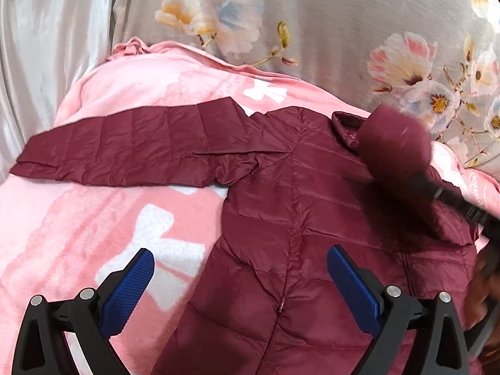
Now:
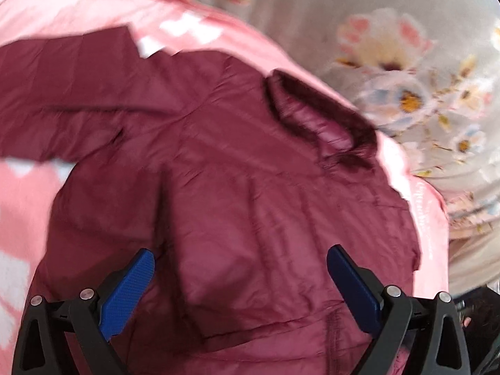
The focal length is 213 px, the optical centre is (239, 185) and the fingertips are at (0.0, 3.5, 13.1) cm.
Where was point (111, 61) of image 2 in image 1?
[231, 122]
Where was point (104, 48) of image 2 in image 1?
[221, 114]
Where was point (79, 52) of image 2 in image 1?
[201, 116]
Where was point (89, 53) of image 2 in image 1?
[210, 117]
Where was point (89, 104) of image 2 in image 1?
[230, 151]
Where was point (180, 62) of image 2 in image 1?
[272, 119]
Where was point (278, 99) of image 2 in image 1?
[342, 132]
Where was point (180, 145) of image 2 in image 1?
[293, 170]
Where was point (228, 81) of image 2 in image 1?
[307, 127]
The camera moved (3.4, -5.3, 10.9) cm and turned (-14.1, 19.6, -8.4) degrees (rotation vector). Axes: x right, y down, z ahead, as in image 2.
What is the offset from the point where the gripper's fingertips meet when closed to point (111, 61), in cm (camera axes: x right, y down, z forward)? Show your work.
In image 1: (231, 122)
Lens distortion: too large to triangulate
Depth ≈ 15.7 cm
Right of the camera ≈ -12.7 cm
Down from the camera ≈ -12.4 cm
From the fingertips = (right, down, depth) - fingertips = (-12.7, -12.4, 15.7) - (0.0, 3.5, 13.1) = (-12.7, -15.9, 2.6) cm
Would the fingertips close on that exact spot? no
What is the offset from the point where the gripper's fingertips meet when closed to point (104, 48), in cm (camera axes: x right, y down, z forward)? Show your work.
In image 1: (221, 114)
Lens distortion: too large to triangulate
Depth ≈ 15.6 cm
Right of the camera ≈ -14.2 cm
Down from the camera ≈ -14.5 cm
From the fingertips = (right, down, depth) - fingertips = (-14.2, -14.5, 15.6) - (0.0, 3.5, 13.1) = (-14.2, -18.0, 2.5) cm
Would the fingertips close on that exact spot? no
